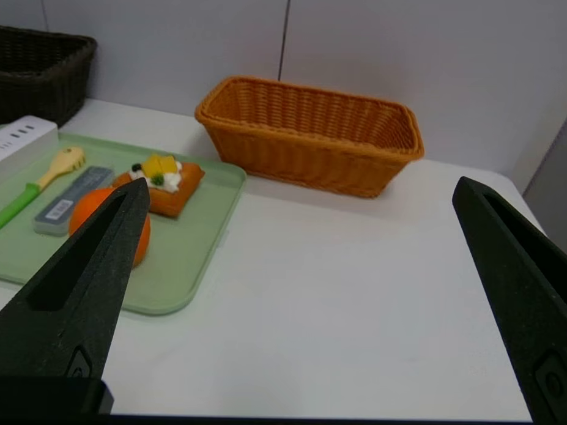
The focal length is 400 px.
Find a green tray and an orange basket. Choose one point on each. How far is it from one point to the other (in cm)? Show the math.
Green tray: pixel (5, 255), depth ≈ 38.0 cm
Orange basket: pixel (315, 138), depth ≈ 47.2 cm
Gap in the image plane ≈ 33.5 cm
Depth gap = 47.2 - 38.0 = 9.2 cm
Distance = √(gap in the image plane² + depth gap²) = √(33.5² + 9.2²) = 34.7 cm
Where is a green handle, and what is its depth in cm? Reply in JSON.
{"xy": [13, 208], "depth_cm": 42.6}
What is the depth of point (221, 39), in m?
0.615
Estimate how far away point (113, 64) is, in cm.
66.9
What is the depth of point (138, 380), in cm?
29.7
